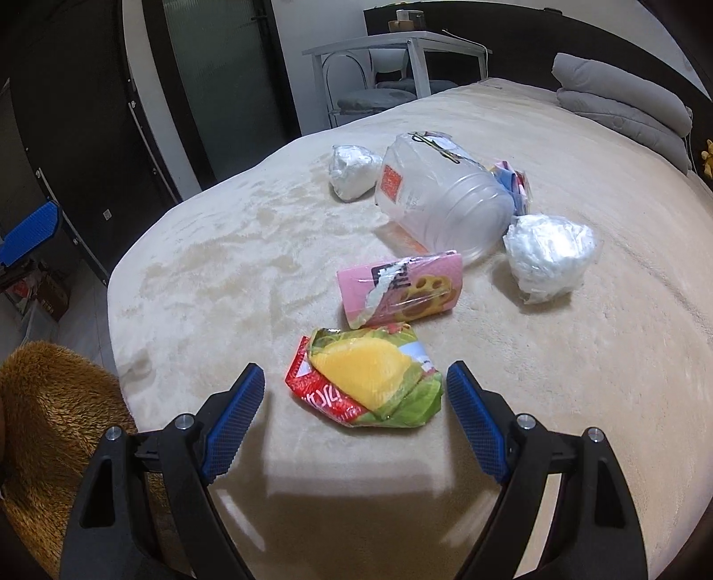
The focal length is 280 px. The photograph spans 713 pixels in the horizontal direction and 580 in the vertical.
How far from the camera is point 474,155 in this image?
0.261 m

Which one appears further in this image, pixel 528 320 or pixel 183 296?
pixel 183 296

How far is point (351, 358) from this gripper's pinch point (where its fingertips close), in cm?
1.8

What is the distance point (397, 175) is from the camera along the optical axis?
15.4 centimetres

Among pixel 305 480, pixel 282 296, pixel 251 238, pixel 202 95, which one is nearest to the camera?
pixel 305 480

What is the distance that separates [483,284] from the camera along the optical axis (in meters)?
0.156

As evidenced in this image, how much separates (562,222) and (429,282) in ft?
0.308

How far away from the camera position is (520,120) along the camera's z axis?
40.2cm

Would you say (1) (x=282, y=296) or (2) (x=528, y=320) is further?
(1) (x=282, y=296)

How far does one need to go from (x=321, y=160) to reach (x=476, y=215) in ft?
0.761

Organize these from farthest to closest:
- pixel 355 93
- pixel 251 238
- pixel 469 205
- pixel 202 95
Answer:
pixel 355 93 → pixel 202 95 → pixel 251 238 → pixel 469 205

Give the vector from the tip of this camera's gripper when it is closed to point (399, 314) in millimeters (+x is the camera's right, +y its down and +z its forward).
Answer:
(22, -28, 4)

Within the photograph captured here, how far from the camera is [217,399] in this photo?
0.087 metres

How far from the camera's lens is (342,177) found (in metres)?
0.227

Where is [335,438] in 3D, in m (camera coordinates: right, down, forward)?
(-0.008, 0.065, 0.114)

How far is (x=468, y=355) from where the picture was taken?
5.12 inches

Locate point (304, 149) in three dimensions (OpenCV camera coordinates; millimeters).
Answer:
(-71, -213, 353)

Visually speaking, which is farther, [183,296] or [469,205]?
[183,296]

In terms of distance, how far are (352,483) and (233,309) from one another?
131mm

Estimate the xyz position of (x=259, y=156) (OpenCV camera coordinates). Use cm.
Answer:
(-54.1, -80.5, 136.6)

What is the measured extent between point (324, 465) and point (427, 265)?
4.11 inches

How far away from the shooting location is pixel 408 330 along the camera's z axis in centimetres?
12.3

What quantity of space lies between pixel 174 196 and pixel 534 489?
1358 millimetres

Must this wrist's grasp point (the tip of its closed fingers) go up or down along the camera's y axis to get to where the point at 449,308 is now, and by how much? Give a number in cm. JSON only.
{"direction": "up", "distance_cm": 2.9}

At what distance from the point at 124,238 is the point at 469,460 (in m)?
1.301

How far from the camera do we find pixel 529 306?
5.55 inches

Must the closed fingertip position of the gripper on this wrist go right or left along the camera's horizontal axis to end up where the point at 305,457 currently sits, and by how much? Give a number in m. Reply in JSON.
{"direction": "left", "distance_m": 0.023}
